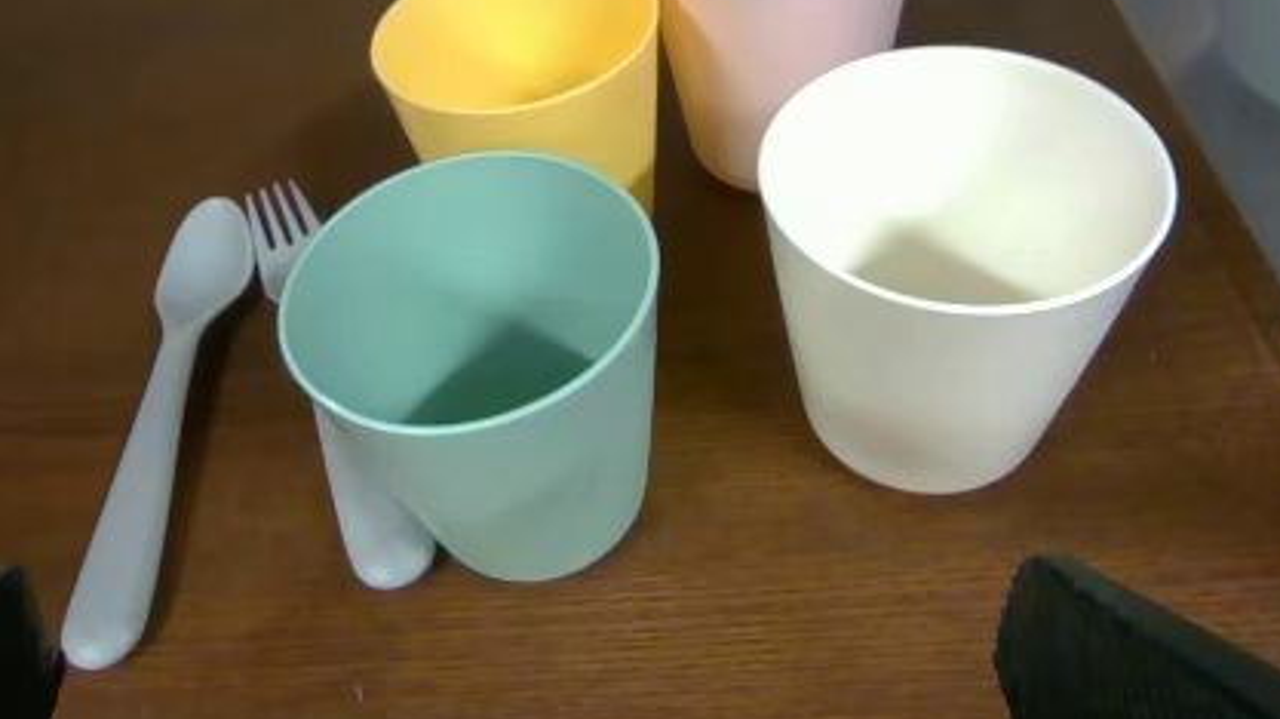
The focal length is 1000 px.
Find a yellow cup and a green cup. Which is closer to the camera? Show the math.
Yellow cup: at (517, 38), depth ≈ 29.8 cm
Green cup: at (468, 302), depth ≈ 25.1 cm
Depths: 25.1 < 29.8
Answer: green cup
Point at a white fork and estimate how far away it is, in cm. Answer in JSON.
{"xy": [388, 545], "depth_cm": 25.2}
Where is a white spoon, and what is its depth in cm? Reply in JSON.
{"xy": [210, 259], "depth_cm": 33.2}
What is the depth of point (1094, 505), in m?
0.230
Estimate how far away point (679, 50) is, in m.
0.286
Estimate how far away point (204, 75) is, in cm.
43.4
